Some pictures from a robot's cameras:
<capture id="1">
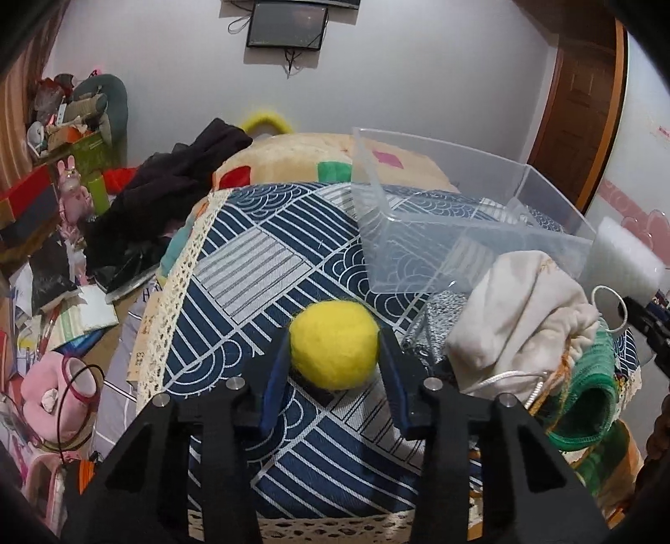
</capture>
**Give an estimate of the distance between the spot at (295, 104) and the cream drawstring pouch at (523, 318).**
1531 millimetres.

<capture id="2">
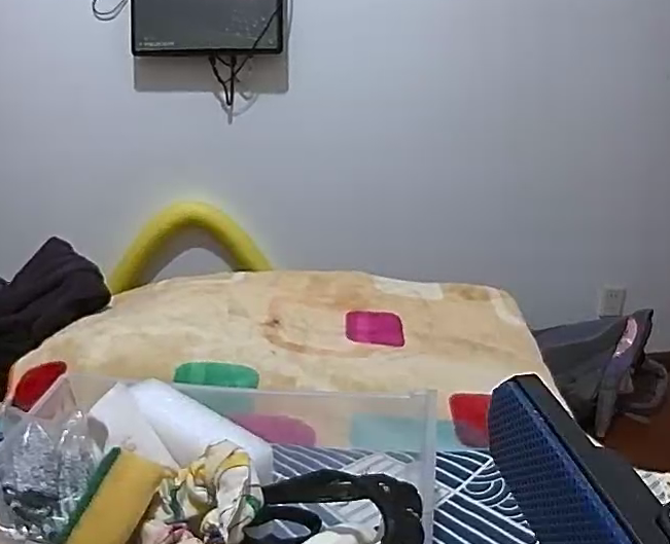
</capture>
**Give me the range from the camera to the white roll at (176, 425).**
347 millimetres.

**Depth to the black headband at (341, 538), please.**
303 millimetres.

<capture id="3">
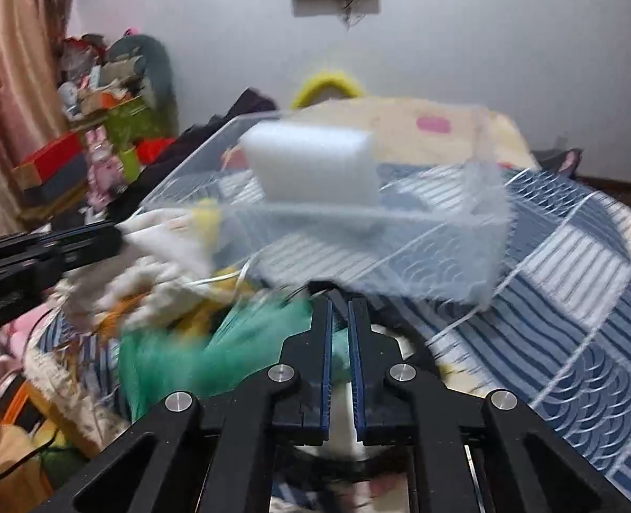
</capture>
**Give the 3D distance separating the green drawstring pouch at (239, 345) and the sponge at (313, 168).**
141 millimetres.

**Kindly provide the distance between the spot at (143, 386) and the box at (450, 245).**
163 millimetres.

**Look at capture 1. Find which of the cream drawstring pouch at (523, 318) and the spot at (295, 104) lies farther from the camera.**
The spot at (295, 104).

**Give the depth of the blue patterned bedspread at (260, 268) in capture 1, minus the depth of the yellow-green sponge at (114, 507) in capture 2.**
-105 millimetres.

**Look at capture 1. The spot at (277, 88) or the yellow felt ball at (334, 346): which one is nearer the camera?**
The yellow felt ball at (334, 346).

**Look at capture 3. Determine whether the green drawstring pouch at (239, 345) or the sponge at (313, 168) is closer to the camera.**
The green drawstring pouch.

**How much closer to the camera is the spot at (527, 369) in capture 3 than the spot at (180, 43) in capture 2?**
1344 millimetres.

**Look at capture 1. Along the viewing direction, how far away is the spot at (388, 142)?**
244 millimetres.

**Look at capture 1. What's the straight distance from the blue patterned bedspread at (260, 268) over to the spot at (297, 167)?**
394 millimetres.

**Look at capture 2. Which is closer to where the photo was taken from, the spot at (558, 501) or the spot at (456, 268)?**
The spot at (558, 501).

